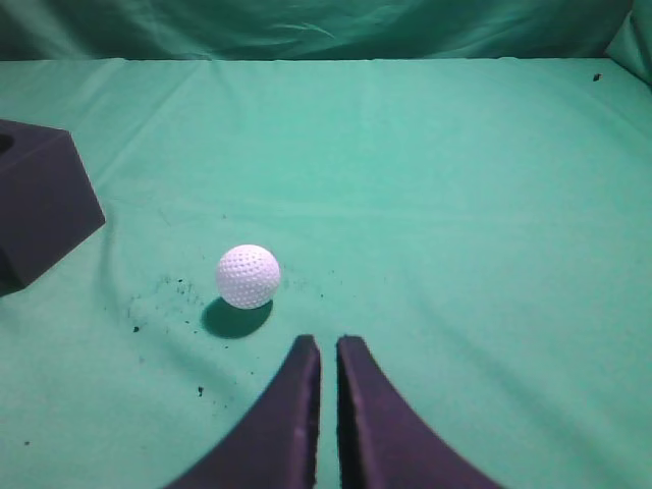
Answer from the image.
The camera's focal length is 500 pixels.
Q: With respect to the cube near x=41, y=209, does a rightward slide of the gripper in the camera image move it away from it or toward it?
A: Away from it
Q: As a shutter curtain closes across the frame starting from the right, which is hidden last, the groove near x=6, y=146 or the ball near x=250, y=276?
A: The groove
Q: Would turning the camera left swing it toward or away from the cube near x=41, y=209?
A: Toward
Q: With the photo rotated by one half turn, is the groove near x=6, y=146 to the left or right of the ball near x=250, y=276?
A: Right
